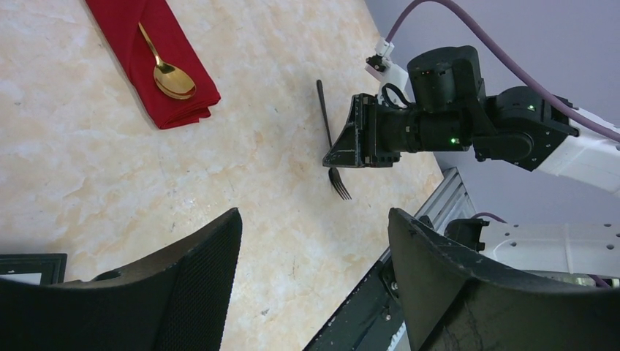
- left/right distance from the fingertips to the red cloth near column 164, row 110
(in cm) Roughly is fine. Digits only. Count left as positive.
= 17
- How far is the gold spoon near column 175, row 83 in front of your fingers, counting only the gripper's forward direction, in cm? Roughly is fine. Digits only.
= 23
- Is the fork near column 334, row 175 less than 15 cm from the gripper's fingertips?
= Nope
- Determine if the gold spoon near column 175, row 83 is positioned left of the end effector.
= Yep
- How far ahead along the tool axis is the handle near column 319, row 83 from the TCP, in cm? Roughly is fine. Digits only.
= 39
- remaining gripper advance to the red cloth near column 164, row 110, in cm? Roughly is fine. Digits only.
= 20
